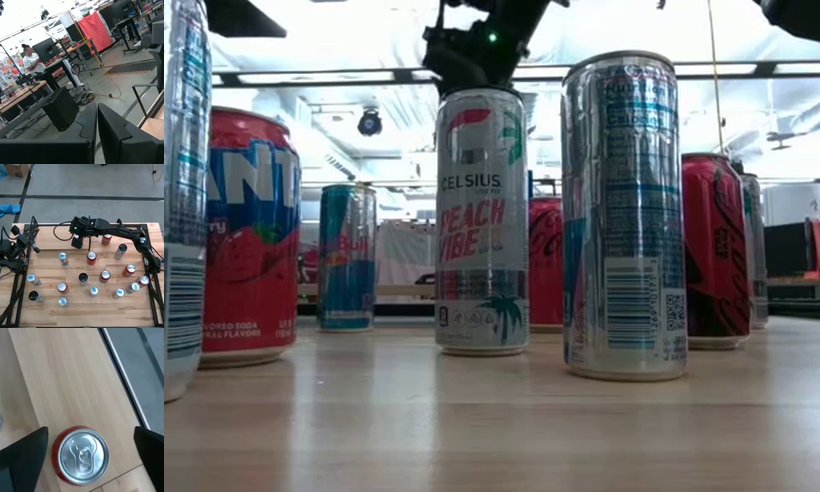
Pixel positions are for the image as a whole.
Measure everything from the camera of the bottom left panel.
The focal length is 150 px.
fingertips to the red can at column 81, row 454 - left 1.0 centimetres / down 3.9 centimetres / forward 2.6 centimetres
